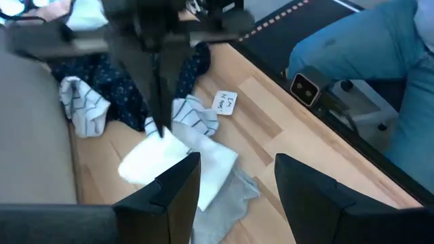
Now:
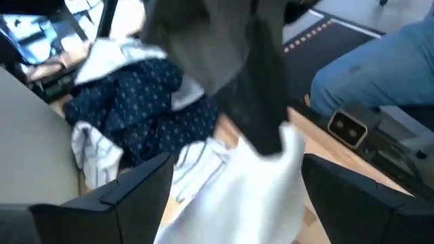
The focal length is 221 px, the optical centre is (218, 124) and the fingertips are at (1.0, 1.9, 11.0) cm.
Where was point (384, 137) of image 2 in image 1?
[330, 96]
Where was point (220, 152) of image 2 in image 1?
[199, 109]
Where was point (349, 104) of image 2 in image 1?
[307, 68]
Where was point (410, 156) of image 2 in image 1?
[350, 112]
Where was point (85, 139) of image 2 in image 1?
[74, 92]
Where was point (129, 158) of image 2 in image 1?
[116, 110]
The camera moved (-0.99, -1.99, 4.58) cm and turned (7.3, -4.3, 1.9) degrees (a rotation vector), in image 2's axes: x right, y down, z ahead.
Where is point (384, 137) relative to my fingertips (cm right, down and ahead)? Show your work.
Same point in image 1: (330, 96)
Lens distortion: small
With the camera's turn undone = (330, 96) rotated by (-7.3, 4.3, -1.9) degrees = (350, 120)
Disparity in x = 350 - 384 = -34 px
Pixels from centre = 350 - 218 = 132 px
Depth = (focal length * move right - pixels from centre * move ahead) / disparity = (221 * (-0.99) - 132 * 4.58) / (-34) = (-218.79 - 604.56) / (-34) = -823.35 / (-34) = 24.2 cm
Right of the camera ≈ 18.4 cm
Down from the camera ≈ 1.4 cm
From the fingertips = (right, down, depth) - fingertips = (18.4, 1.4, 24.2) - (1.0, 1.9, 11.0) = (17.4, -0.5, 13.2) cm
Is that point where the fingertips would close? no
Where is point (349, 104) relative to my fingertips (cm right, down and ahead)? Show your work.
Same point in image 1: (307, 68)
Lens distortion: small
With the camera's turn undone = (307, 68) rotated by (-7.3, 4.3, -1.9) degrees = (323, 93)
Disparity in x = 323 - 349 = -26 px
Pixels from centre = 323 - 218 = 105 px
Depth = (focal length * move right - pixels from centre * move ahead) / disparity = (221 * (-0.99) - 105 * 4.58) / (-26) = (-218.79 - 480.9) / (-26) = -699.69 / (-26) = 26.9 cm
Right of the camera ≈ 16.1 cm
Down from the camera ≈ -2.5 cm
From the fingertips = (right, down, depth) - fingertips = (16.1, -2.5, 26.9) - (1.0, 1.9, 11.0) = (15.1, -4.4, 15.9) cm
Is that point where the fingertips would close? no
